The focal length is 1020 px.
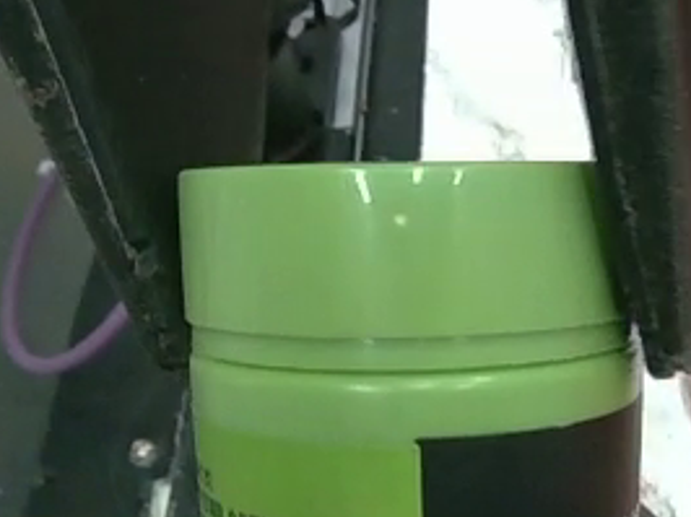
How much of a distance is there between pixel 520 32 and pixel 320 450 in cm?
50.9

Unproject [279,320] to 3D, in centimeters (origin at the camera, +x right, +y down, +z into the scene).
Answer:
(-0.6, 0.6, 9.5)

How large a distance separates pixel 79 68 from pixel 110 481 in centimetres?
34.9

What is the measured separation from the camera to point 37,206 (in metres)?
0.556

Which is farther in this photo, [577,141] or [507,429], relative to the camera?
[577,141]

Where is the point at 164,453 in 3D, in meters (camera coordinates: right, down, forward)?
(-0.075, 0.082, 0.433)

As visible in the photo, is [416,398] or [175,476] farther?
[175,476]

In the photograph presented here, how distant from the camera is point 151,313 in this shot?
116 millimetres

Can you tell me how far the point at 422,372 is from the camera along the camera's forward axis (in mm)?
91

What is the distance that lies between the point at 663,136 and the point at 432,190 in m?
0.020

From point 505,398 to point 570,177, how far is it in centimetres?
2.1

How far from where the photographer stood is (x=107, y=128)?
11.0cm

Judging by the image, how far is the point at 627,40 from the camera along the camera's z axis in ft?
0.271

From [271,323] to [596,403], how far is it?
3.2cm

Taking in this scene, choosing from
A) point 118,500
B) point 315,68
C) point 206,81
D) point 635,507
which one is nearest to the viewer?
point 635,507

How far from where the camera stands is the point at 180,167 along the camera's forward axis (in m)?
0.120

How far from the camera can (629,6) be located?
0.268 ft

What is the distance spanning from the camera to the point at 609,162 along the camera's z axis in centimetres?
8.8

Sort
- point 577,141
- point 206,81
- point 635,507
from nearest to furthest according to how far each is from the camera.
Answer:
point 635,507, point 206,81, point 577,141

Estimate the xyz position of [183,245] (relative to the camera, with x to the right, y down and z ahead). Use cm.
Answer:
(-1.6, -0.1, 11.0)

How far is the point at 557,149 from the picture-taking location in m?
0.505

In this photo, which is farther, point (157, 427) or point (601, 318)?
point (157, 427)

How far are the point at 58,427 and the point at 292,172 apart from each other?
391mm
